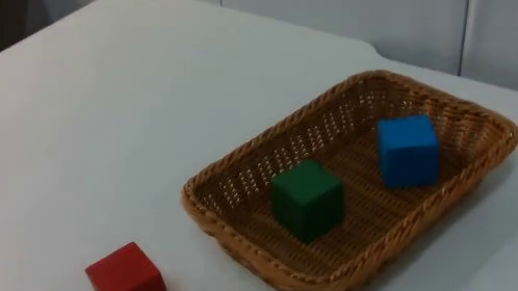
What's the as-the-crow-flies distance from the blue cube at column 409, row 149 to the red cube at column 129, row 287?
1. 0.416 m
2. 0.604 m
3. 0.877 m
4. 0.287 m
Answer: 4
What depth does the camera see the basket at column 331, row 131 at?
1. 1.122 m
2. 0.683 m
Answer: 2
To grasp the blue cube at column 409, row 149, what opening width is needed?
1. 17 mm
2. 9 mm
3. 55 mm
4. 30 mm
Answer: 3
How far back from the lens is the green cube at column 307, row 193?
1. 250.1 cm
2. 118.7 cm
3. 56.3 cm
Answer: 3
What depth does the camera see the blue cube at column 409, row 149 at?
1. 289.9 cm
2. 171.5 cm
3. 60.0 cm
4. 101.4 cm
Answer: 3
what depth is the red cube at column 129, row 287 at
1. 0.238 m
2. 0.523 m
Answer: 2
